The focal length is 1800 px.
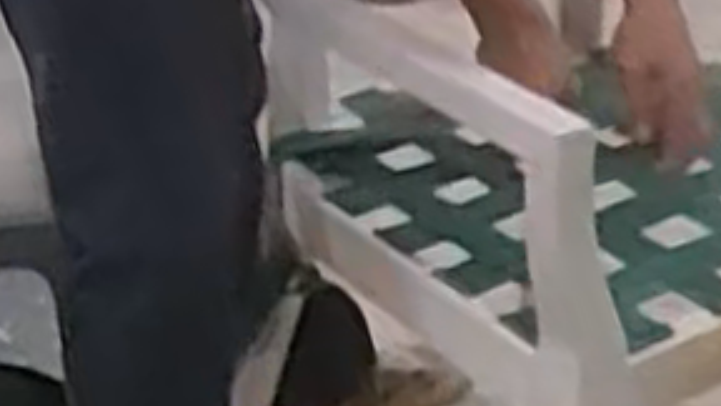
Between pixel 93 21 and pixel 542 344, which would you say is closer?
pixel 542 344

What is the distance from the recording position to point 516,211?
142.9 centimetres

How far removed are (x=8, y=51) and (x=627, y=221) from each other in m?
0.620

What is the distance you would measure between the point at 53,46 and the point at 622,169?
59.6cm

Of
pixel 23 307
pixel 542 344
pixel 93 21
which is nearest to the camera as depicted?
pixel 542 344

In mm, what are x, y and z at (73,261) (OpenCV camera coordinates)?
(-237, 49, 1481)

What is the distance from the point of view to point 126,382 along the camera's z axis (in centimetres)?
159.2

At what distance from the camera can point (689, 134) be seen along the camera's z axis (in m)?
1.631

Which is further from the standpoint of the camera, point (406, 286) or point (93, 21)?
point (93, 21)

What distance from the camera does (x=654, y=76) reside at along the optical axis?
64.11 inches

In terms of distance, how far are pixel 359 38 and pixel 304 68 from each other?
0.160 m

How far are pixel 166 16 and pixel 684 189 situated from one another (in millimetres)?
543

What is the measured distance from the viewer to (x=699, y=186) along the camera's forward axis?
59.78 inches

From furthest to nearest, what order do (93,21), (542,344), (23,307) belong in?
(23,307) > (93,21) > (542,344)

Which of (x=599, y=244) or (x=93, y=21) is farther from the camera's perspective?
(x=93, y=21)

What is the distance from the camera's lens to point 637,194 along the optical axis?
1513mm

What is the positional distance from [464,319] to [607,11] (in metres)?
0.498

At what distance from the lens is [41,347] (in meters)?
2.086

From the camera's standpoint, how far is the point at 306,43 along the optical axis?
1.481 metres

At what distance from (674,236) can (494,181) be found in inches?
6.19

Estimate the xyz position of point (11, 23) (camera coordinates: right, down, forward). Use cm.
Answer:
(-34.0, -17.4, 173.3)

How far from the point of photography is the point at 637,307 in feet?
4.394

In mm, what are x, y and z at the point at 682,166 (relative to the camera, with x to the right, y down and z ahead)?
(275, -31, 1551)
